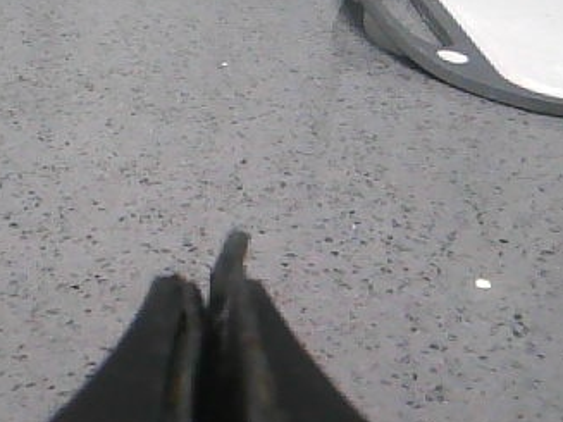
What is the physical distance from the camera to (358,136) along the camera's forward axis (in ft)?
1.132

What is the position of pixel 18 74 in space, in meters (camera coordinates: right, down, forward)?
(-0.114, -0.059, 0.355)

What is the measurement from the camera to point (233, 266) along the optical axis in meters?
0.126

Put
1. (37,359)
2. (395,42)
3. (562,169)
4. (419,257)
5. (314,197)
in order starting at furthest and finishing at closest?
(395,42) → (562,169) → (314,197) → (419,257) → (37,359)

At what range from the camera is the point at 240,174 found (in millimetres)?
306

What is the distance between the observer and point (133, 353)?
0.320ft

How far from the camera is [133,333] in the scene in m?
0.104

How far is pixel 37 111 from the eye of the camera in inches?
12.89

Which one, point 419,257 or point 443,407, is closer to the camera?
point 443,407

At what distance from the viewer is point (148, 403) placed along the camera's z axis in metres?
0.084

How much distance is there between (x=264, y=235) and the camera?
273 millimetres

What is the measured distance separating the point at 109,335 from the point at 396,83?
22.4cm

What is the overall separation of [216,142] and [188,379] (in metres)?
0.229

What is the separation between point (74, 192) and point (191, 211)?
0.132ft

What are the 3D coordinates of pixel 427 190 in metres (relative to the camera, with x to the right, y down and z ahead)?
(0.053, -0.008, 0.314)

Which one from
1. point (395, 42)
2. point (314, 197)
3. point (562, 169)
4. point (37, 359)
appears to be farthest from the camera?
point (395, 42)

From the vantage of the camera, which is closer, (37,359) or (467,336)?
(37,359)

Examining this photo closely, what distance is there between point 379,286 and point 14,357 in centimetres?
10.8

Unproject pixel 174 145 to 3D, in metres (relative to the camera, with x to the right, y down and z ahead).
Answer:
(-0.041, -0.025, 0.319)

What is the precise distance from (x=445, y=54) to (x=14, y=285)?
260 millimetres

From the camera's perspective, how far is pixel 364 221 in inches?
11.40

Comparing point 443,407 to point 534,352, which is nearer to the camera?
point 443,407

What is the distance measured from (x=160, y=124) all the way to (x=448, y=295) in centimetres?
13.4
